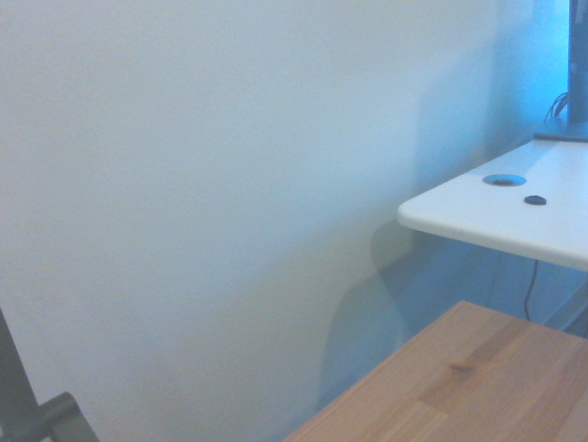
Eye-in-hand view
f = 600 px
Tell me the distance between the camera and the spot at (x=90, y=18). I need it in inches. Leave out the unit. 22.5
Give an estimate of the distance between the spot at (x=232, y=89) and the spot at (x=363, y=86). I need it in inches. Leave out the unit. 10.3
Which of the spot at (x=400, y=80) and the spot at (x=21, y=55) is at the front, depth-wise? spot at (x=21, y=55)
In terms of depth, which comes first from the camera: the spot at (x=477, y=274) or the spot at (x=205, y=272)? spot at (x=205, y=272)
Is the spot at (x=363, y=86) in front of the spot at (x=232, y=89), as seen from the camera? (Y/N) N.
